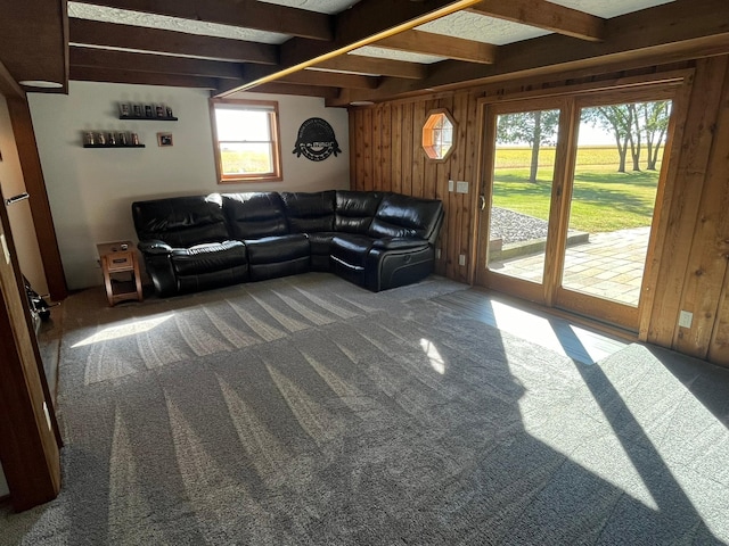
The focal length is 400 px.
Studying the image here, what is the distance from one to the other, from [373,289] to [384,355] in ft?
4.95

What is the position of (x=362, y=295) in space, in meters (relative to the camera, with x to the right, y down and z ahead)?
(-0.02, 0.24, 4.42)

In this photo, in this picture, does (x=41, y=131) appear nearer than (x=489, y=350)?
No

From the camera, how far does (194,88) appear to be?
4.97m

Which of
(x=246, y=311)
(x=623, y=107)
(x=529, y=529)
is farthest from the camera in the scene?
(x=246, y=311)

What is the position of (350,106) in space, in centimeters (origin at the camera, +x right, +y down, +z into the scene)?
(-22, -254, 614)

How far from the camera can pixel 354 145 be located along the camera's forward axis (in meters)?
6.38

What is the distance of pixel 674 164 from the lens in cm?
289

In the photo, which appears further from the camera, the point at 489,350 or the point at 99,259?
the point at 99,259

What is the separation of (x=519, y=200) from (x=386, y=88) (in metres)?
2.02

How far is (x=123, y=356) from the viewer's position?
10.2ft

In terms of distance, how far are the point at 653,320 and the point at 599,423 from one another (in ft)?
4.53

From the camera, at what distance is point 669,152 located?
116 inches

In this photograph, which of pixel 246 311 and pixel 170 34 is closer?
pixel 170 34

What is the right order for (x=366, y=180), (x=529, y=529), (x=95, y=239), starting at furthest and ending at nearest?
(x=366, y=180) > (x=95, y=239) > (x=529, y=529)

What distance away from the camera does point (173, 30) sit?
115 inches

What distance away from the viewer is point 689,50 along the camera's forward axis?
2.67m

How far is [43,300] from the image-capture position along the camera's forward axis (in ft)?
12.5

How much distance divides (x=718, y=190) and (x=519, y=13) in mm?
1828

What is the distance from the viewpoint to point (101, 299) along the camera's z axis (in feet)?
14.3

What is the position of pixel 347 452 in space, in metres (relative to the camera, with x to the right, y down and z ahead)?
(-0.08, 0.92, 2.07)

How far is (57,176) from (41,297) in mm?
1376

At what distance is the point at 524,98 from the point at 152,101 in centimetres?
418
